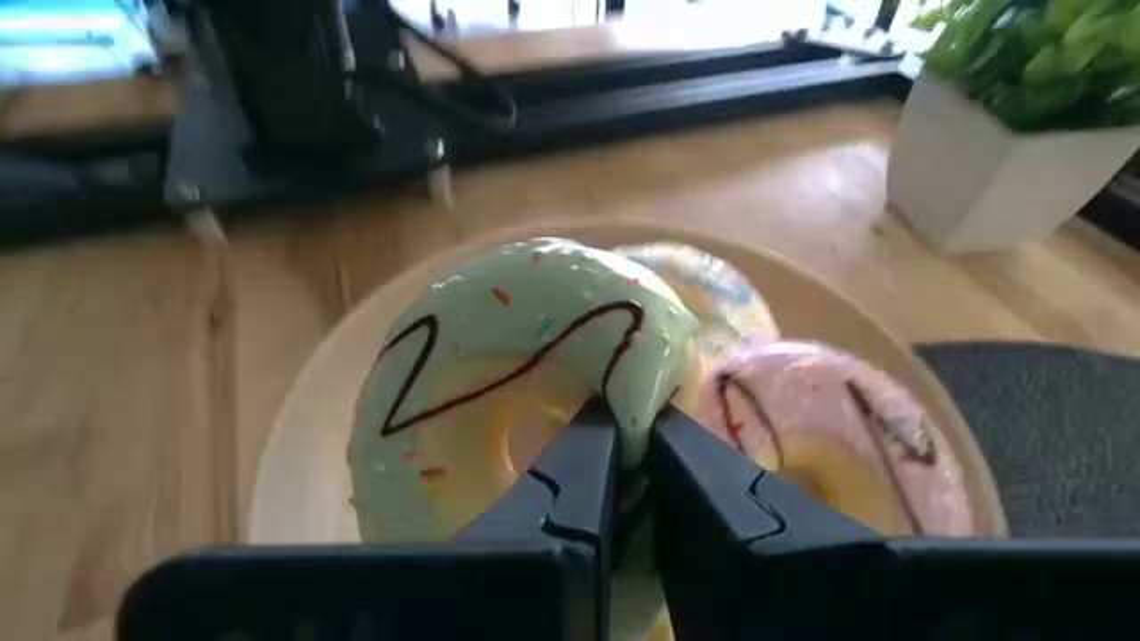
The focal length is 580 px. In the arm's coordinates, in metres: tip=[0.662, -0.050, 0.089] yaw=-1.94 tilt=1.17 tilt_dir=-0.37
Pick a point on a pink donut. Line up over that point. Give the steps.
Pink donut: pixel (829, 437)
Spot straight below the gripper: (636, 420)
Error right in the image ~ 0.048 m
Error up in the image ~ 0.013 m (as if seen from straight overhead; perspective puts the point's pixel below the landing spot)
Image right, in the arm's axes = (cos(yaw), sin(yaw)) = (cos(-1.94), sin(-1.94)) = (-0.361, -0.933)
Image up, in the arm's axes = (-sin(yaw), cos(yaw)) = (0.933, -0.361)
Move = error right * image right + error up * image up = 0.048 * (-0.361, -0.933) + 0.013 * (0.933, -0.361) = (-0.005, -0.049) m
Target = tip + move = (0.662, -0.050) + (-0.005, -0.049) = (0.657, -0.099) m
Length of the move = sqrt((-0.005)**2 + (-0.049)**2) = 0.049 m
Lined up to begin with (within 0.02 m)? 0.049 >= 0.02, so no
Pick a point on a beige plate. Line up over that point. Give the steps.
Beige plate: pixel (293, 444)
Spot straight below the gripper: (636, 420)
Error right in the image ~ -0.091 m
Error up in the image ~ 0.026 m (as if seen from straight overhead; perspective puts the point's pixel below the landing spot)
Image right, in the arm's axes = (cos(yaw), sin(yaw)) = (cos(-1.94), sin(-1.94)) = (-0.361, -0.933)
Image up, in the arm's axes = (-sin(yaw), cos(yaw)) = (0.933, -0.361)
Move = error right * image right + error up * image up = -0.091 * (-0.361, -0.933) + 0.026 * (0.933, -0.361) = (0.057, 0.076) m
Target = tip + move = (0.662, -0.050) + (0.057, 0.076) = (0.719, 0.026) m
Length of the move = sqrt(0.057**2 + 0.076**2) = 0.095 m
Lined up to begin with (within 0.02 m)? 0.095 >= 0.02, so no
